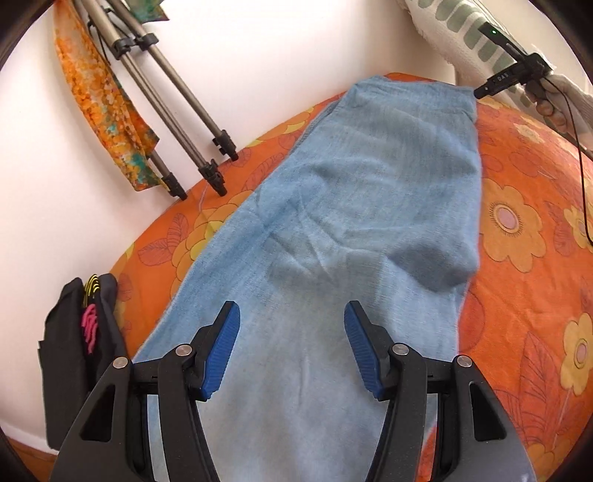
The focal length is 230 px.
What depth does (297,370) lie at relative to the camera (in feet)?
0.452

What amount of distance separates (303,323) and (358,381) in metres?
0.056

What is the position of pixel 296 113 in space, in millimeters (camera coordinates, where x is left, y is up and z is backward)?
(-7, 250, -381)

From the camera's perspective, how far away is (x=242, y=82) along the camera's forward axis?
0.952 feet

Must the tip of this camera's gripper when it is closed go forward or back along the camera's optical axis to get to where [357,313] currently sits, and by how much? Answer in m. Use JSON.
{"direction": "back", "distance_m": 0.030}

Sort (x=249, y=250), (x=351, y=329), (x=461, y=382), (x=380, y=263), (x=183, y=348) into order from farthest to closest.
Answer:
(x=249, y=250) → (x=380, y=263) → (x=351, y=329) → (x=183, y=348) → (x=461, y=382)

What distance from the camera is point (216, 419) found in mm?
130

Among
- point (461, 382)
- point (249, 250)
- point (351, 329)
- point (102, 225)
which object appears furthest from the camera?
point (102, 225)

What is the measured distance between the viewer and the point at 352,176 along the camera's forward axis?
221 mm

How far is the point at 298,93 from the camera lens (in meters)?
0.352

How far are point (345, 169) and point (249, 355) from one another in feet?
0.650

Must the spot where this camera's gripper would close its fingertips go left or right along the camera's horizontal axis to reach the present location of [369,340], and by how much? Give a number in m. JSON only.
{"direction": "right", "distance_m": 0.030}

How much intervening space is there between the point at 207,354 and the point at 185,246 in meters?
0.229

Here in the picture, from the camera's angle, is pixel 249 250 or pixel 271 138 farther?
pixel 271 138

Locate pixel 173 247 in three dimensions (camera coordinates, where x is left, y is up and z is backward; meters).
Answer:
(0.164, -0.003, -0.282)

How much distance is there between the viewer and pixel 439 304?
0.120 m

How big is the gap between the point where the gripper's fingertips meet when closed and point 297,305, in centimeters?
3.5

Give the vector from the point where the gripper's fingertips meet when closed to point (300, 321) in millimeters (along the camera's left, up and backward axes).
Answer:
(-6, -19, -25)

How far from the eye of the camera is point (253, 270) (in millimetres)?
197

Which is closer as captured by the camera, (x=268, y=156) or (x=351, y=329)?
(x=351, y=329)

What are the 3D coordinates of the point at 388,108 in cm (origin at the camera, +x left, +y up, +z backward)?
(-13.2, 18.9, -25.4)

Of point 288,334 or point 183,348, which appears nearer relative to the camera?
point 183,348

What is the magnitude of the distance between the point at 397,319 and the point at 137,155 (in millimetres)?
332

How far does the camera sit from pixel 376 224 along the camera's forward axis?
179 mm

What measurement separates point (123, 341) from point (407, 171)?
0.382 meters

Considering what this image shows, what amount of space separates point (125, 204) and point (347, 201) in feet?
1.111

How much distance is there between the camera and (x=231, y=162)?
1.160 ft
